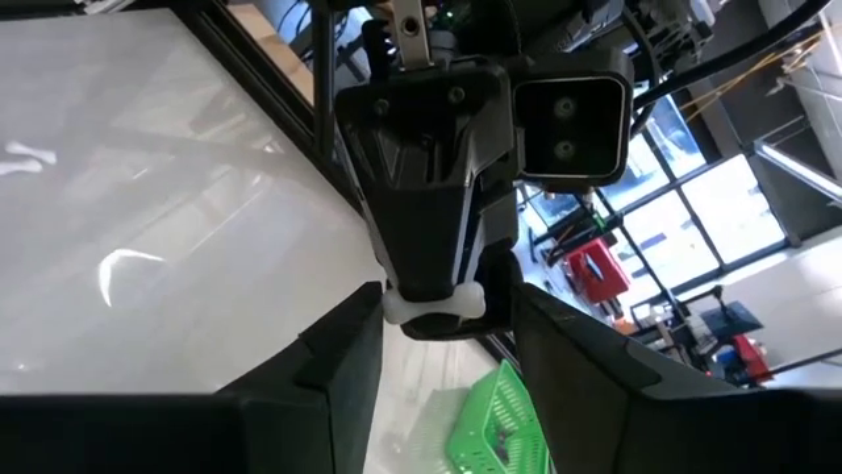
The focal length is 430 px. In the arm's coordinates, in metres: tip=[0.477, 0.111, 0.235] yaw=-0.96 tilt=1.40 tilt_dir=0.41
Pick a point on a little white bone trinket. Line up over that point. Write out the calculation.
Little white bone trinket: pixel (437, 307)
Spot straight below the gripper: (460, 306)
Error right in the picture ≈ -0.007 m
Error up in the picture ≈ -0.003 m
Picture right, in the arm's axes = (cos(yaw), sin(yaw)) = (cos(-0.96), sin(-0.96)) = (0.574, -0.819)
Picture up, in the arm's axes = (-sin(yaw), cos(yaw)) = (0.819, 0.574)
Move = error right × picture right + error up × picture up = -0.007 × (0.574, -0.819) + (-0.003) × (0.819, 0.574) = (-0.006, 0.004) m
Goal = tip + move = (0.477, 0.111) + (-0.006, 0.004) = (0.471, 0.115) m
Length of the move = √((-0.006)² + 0.004²) = 0.007 m
Lined up to begin with (within 0.02 m)? 0.007 < 0.02, so yes
